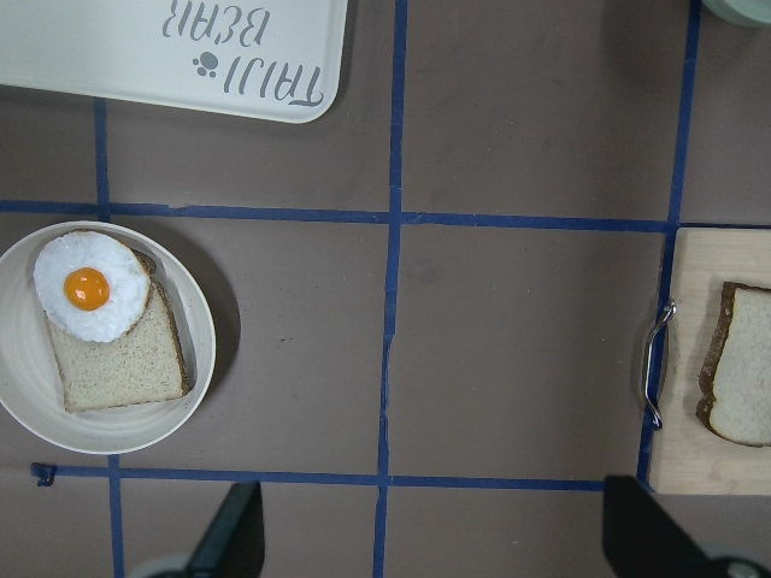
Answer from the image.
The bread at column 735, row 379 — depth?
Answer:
0.474 m.
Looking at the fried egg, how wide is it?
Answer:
0.093 m.
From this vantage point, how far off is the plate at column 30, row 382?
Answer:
0.486 m.
